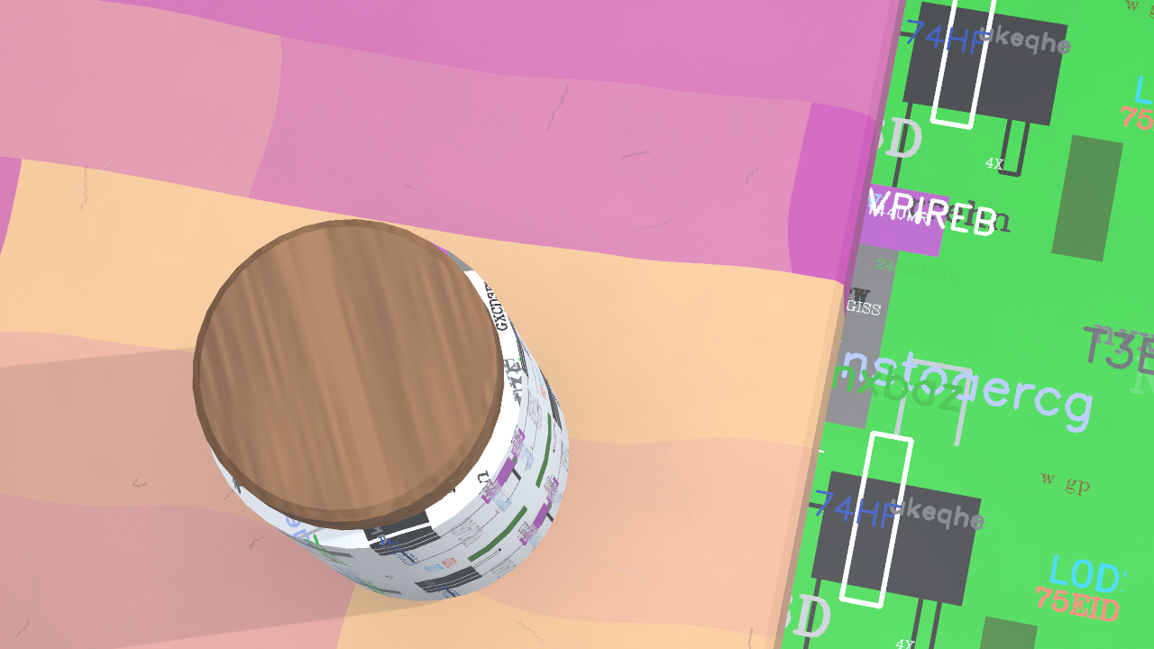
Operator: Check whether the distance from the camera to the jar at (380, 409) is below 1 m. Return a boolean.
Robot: True
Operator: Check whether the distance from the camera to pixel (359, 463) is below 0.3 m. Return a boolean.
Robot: False
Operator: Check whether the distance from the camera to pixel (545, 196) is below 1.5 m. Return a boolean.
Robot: True
